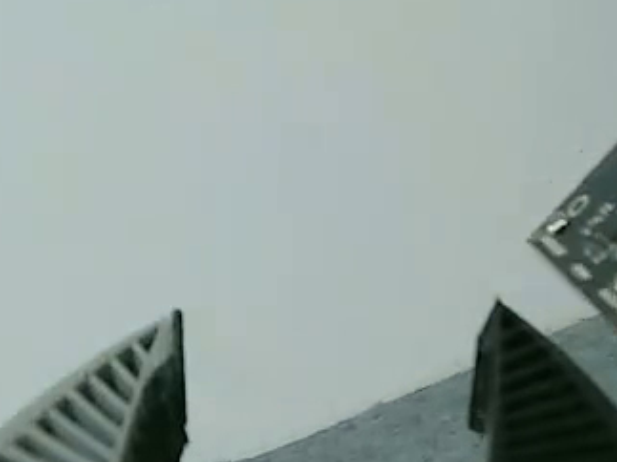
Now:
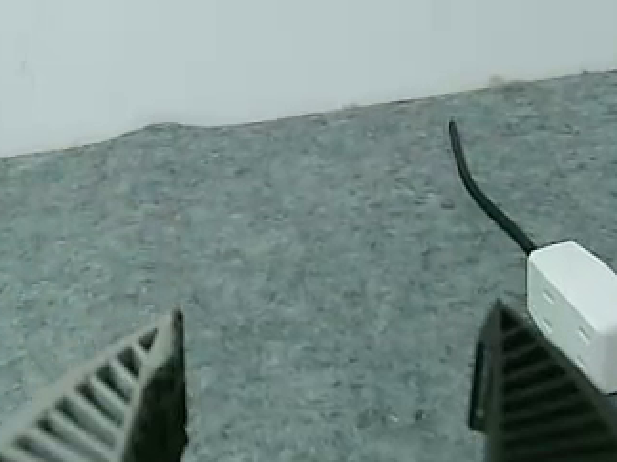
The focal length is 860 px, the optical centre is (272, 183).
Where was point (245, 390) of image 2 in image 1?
out of view
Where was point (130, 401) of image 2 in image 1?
on the gripper
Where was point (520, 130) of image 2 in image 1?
hidden
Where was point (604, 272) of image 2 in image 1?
out of view
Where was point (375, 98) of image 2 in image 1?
[395, 392]
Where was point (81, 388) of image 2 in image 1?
on the gripper
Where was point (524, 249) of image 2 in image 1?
out of view
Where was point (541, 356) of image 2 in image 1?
on the gripper
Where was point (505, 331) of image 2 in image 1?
on the gripper
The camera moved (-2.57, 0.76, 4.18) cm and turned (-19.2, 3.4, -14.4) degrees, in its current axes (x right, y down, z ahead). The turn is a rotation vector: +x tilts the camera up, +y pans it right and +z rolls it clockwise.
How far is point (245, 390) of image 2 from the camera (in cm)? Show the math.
Same point in image 1: out of view, so can't triangulate
Depth: about 29.6 cm
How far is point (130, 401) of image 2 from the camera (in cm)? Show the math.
Same point in image 1: it moves with the camera, so can't triangulate
Depth: about 10.5 cm
